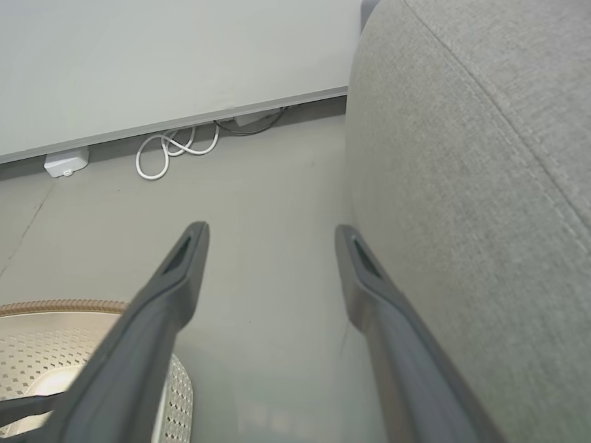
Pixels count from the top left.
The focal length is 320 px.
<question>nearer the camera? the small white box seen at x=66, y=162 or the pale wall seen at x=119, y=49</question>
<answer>the pale wall</answer>
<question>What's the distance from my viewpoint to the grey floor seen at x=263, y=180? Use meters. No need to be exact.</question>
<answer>0.63 meters</answer>
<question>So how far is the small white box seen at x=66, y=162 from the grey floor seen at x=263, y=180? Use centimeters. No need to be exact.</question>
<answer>49 centimeters</answer>
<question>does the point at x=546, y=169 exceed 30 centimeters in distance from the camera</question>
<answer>nope</answer>
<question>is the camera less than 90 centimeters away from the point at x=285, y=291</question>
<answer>yep</answer>
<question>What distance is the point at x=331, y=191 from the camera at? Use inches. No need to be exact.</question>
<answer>23 inches</answer>
